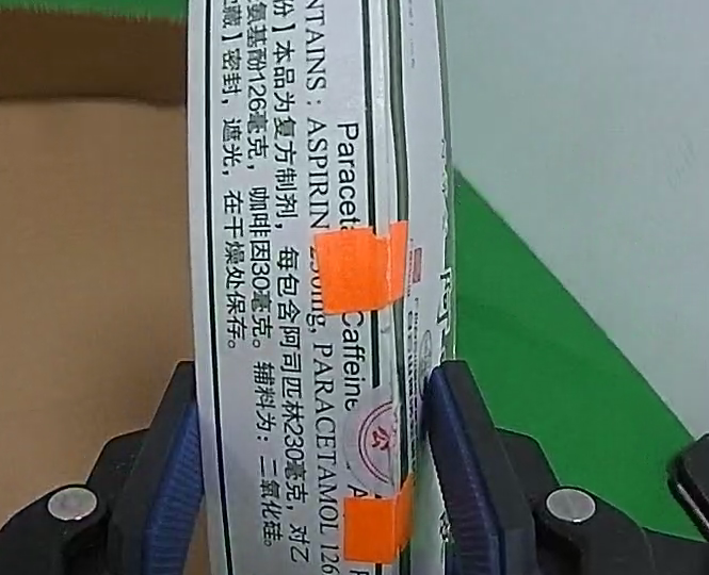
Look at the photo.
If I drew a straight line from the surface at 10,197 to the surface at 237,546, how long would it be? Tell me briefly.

10.1 inches

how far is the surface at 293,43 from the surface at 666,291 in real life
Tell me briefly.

Approximately 22.8 inches.

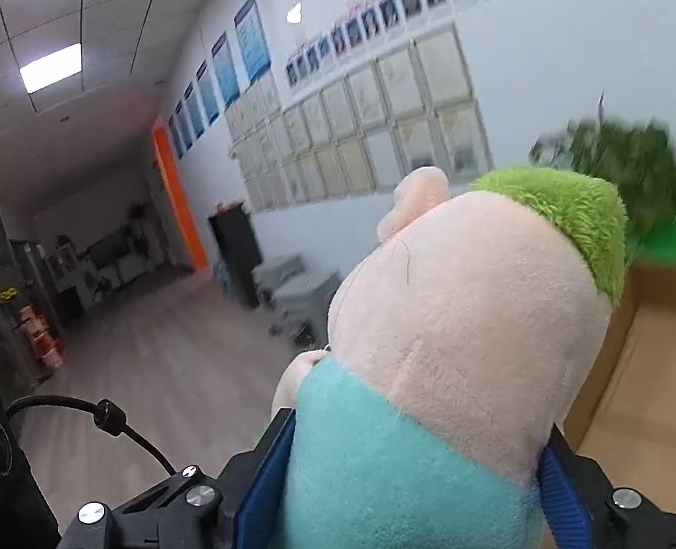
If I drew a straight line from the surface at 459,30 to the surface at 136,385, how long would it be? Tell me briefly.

124.6 inches

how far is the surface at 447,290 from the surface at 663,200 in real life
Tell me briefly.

Approximately 39.0 inches.

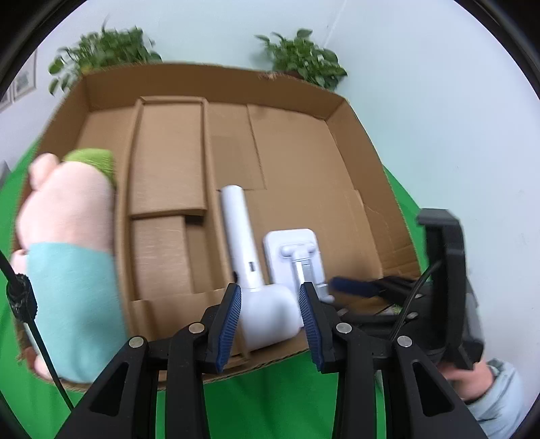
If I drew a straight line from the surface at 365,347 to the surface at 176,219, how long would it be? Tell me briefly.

6.5 inches

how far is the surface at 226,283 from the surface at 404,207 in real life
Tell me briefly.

Approximately 20.7 inches.

